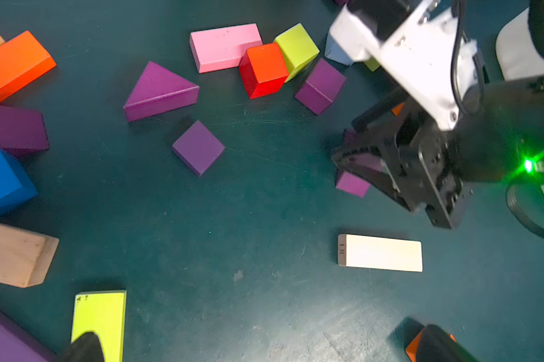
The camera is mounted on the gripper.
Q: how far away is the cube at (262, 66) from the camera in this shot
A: Approximately 25.6 cm.
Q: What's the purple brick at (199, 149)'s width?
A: Approximately 2.9 cm.
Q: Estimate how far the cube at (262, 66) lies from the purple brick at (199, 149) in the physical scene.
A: Approximately 8.0 cm.
